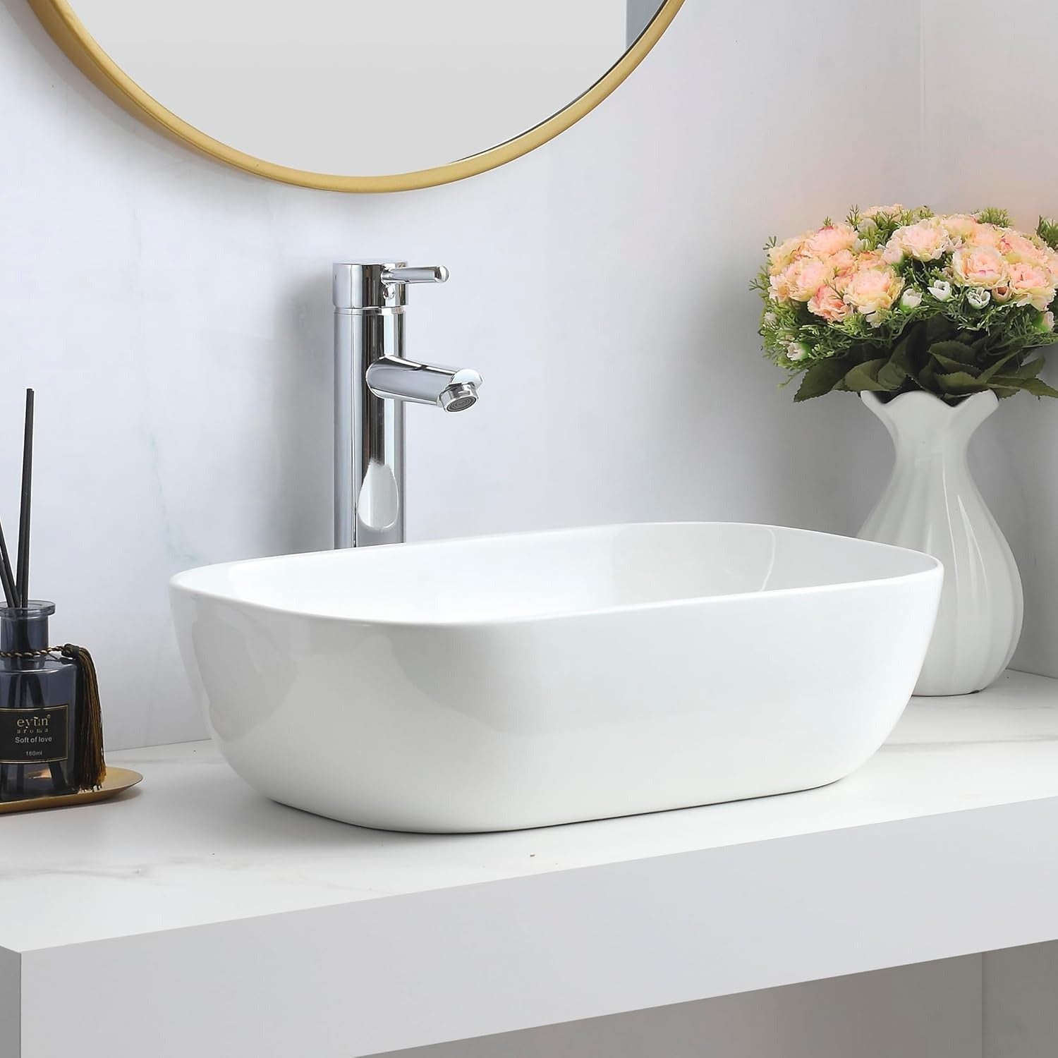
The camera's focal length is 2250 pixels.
What's the camera's distance to the white ceramic vessel sink at (x=554, y=671)? Answer in m.
Answer: 1.21 metres
Does the gold tassel at (x=87, y=721) sit beyond the 1 metre mark from the camera?
Answer: yes
What is the distance between the camera and the sink rim at (x=550, y=615)? Answer in m.
Answer: 1.21 metres
Which is further off, the white ceramic vase at (x=950, y=537) or the reed diffuser stick at (x=25, y=503)?
Answer: the white ceramic vase
How far is the white ceramic vase at (x=950, y=537) away from the sink rim at (x=550, y=615)? Answer in m.
Answer: 0.47 metres
Can you tell how far the spot at pixel (x=235, y=122) is from the camera? Answer in m.
Answer: 1.45 metres
farther from camera: the spot at pixel (x=807, y=467) than the spot at pixel (x=259, y=266)?
Answer: yes
